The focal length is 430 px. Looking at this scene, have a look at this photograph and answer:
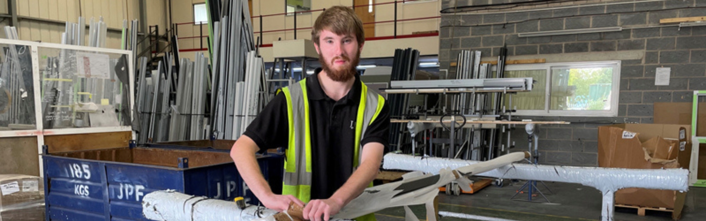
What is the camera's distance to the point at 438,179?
2.00m

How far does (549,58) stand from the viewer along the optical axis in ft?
21.8

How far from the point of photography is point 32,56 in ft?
11.6

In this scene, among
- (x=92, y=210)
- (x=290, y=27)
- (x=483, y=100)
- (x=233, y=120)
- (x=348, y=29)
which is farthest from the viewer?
(x=290, y=27)

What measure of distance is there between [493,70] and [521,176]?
4792 millimetres

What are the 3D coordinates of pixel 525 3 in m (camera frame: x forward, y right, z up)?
(6.65, 2.68, 1.66)

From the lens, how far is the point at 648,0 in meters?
5.99

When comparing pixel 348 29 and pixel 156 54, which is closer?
pixel 348 29

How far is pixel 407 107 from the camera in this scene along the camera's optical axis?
7086 mm

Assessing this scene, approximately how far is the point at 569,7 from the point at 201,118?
578 centimetres

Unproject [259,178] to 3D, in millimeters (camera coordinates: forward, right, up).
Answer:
(1146, -251, -181)

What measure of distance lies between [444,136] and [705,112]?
357cm

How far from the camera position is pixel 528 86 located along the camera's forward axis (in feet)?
17.8

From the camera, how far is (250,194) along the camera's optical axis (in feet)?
8.84

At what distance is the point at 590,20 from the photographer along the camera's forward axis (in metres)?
6.34

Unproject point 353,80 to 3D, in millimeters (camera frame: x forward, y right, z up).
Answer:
(1339, 2, 93)

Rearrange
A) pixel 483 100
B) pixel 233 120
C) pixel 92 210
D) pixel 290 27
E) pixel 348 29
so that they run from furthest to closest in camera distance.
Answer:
pixel 290 27
pixel 483 100
pixel 233 120
pixel 92 210
pixel 348 29

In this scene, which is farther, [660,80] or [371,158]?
[660,80]

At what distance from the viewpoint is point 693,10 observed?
5785mm

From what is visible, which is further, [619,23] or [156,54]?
[156,54]

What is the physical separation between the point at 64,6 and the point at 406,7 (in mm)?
8996

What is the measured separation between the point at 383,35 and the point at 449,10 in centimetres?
368

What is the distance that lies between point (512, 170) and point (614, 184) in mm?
520
